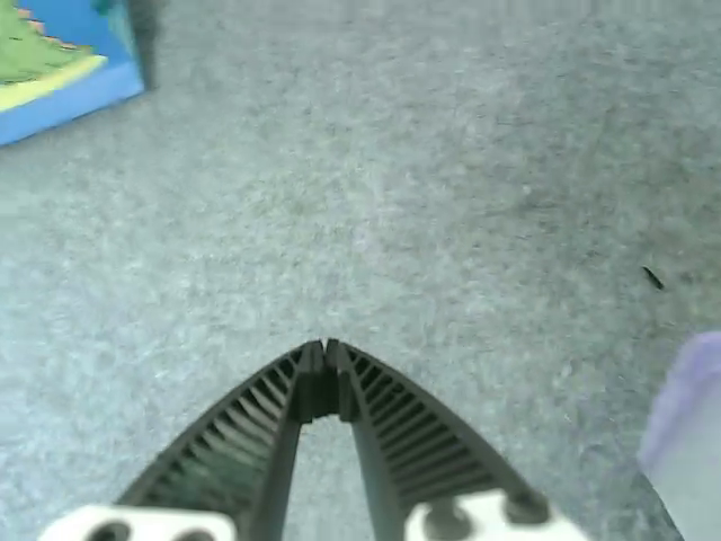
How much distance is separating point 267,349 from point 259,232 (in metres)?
0.067

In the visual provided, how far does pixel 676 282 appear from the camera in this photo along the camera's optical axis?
0.271 metres

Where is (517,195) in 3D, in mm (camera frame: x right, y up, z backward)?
(91, 38, -282)

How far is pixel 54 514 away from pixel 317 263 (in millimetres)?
209

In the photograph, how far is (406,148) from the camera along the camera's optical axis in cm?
29.1

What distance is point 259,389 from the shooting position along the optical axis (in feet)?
0.363

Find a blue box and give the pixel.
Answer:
[56,51]

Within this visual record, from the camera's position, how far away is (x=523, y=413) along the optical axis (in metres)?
0.274

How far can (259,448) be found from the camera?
90mm

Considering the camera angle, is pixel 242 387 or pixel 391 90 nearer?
pixel 242 387

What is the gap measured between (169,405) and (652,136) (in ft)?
0.998

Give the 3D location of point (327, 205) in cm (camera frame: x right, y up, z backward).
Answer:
(-1.4, 3.4, -29.1)

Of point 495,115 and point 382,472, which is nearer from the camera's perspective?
point 382,472

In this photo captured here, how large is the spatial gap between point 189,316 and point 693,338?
0.273m

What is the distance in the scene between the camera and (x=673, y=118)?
0.906 ft

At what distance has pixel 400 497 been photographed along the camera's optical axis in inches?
3.10

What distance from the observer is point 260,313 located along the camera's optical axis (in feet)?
0.952

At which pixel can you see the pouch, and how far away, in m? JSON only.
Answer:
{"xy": [690, 441], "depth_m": 0.261}
